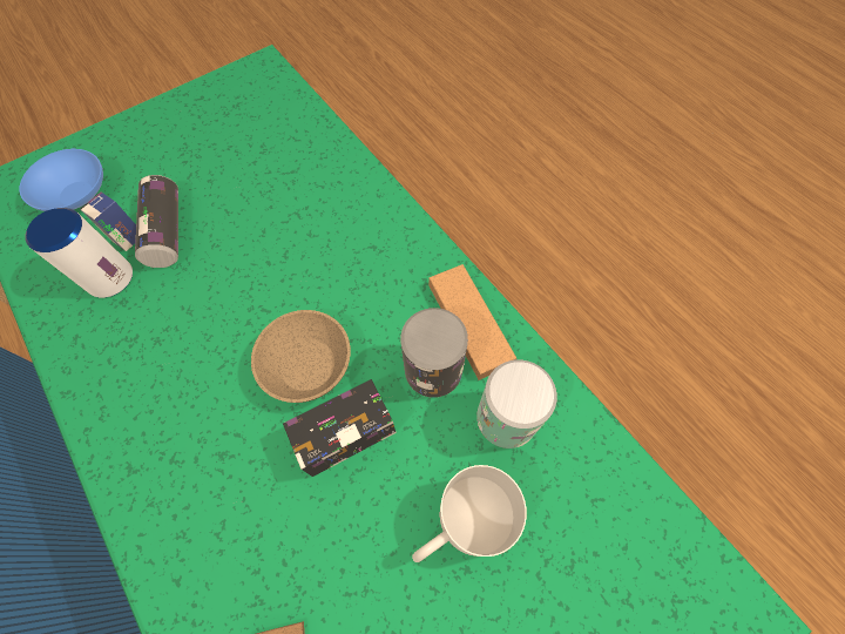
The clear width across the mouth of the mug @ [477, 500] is 8.2 cm.
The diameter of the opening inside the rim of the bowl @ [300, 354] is 11.4 cm.
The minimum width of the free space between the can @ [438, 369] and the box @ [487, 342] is 1.0 cm.
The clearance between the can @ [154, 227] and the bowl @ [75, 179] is 6.1 cm.
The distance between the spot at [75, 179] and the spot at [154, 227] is 22.7 cm.
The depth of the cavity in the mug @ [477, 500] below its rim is 7.4 cm.
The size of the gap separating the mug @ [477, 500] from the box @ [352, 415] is 9.0 cm.
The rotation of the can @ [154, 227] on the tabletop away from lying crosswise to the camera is 78 deg.
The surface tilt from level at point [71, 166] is 42 deg.
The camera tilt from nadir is 26 deg.
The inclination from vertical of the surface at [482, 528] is 90 deg.
